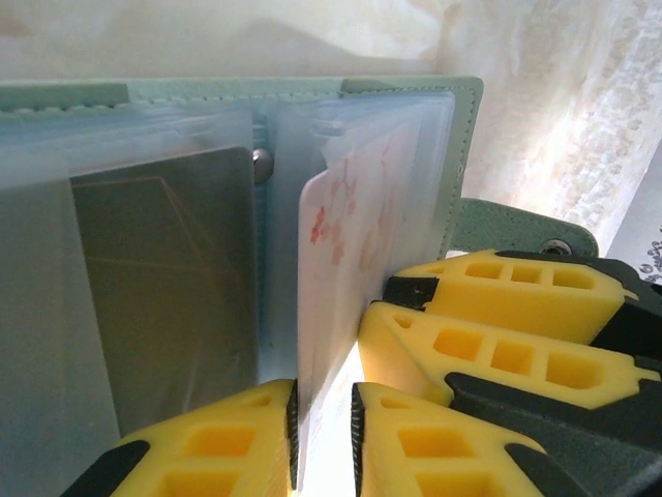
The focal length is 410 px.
Measured from the camera, the dark card at (166, 280) is 73 millimetres away.
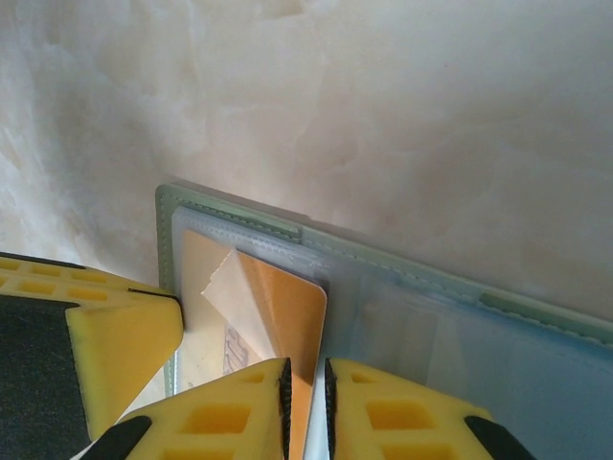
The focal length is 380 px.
Measured from the camera, the orange card at (292, 306) is 100 millimetres away.
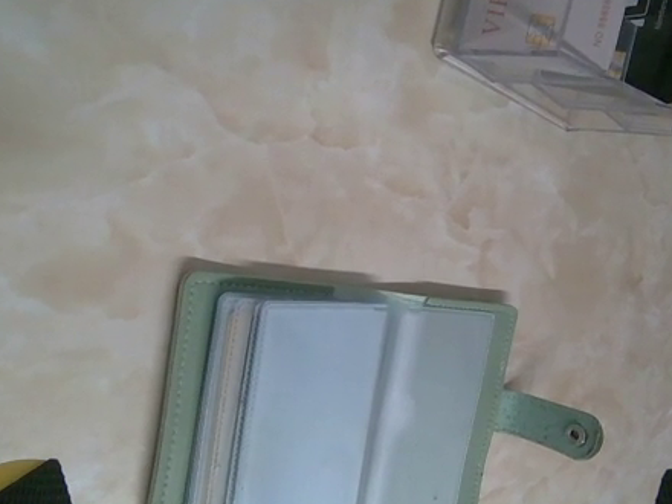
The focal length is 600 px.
Measured from the camera, the point at (249, 174) is 199 millimetres away.
